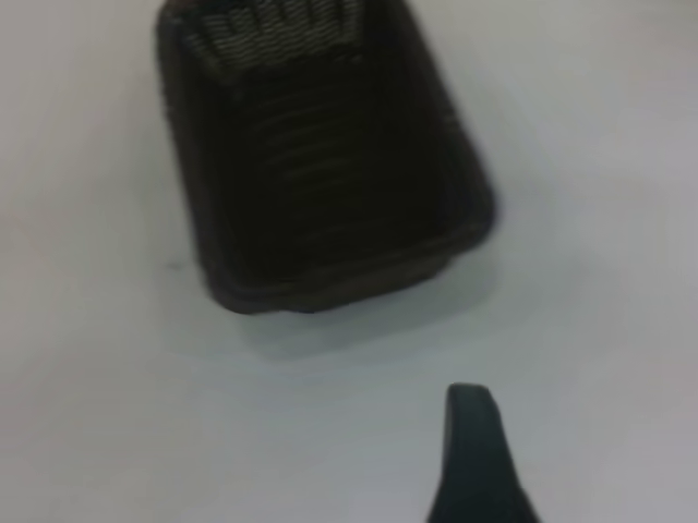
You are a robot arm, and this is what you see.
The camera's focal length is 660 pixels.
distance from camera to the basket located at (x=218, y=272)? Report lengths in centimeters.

41.2

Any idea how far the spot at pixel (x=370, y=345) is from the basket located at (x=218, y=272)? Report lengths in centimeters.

13.6

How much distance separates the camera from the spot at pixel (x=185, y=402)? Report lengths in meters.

0.482

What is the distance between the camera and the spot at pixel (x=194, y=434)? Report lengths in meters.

0.470

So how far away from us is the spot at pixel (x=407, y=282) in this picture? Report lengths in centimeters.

47.6

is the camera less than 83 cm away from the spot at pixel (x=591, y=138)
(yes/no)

Yes

